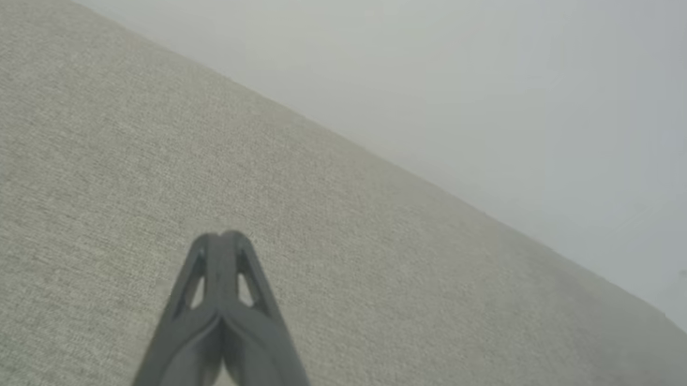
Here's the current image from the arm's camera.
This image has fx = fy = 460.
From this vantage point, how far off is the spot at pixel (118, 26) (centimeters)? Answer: Approximately 39.5 centimeters.
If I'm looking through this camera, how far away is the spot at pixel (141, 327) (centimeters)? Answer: Approximately 18.6 centimeters.
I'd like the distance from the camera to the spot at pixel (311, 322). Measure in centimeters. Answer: Approximately 24.8 centimeters.
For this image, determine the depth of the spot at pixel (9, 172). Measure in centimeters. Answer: Approximately 19.9 centimeters.
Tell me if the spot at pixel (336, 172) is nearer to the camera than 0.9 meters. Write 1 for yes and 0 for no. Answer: 1
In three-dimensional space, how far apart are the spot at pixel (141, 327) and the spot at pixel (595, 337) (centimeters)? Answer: Approximately 41.0 centimeters.
